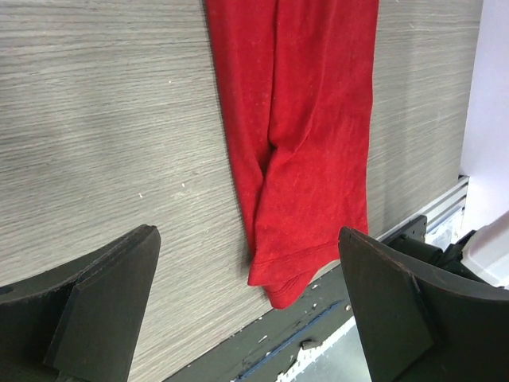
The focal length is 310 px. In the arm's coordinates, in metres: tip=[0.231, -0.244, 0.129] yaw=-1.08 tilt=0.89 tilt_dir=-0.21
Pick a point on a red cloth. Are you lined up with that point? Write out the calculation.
Red cloth: pixel (294, 59)
Where the gripper would land if it went straight down: (154, 189)
Error right in the image ≈ 0.130 m
Error up in the image ≈ 0.104 m
Image right, in the arm's axes = (cos(yaw), sin(yaw)) = (cos(-1.08), sin(-1.08)) = (0.471, -0.882)
Image up, in the arm's axes = (-sin(yaw), cos(yaw)) = (0.882, 0.471)
Move = error right × image right + error up × image up = 0.130 × (0.471, -0.882) + 0.104 × (0.882, 0.471) = (0.153, -0.066) m
Target = tip + move = (0.231, -0.244) + (0.153, -0.066) = (0.384, -0.310) m
Distance to move = √(0.153² + (-0.066)²) = 0.167 m
Lined up (within 0.02 m)? 0.167 ≥ 0.02, so no
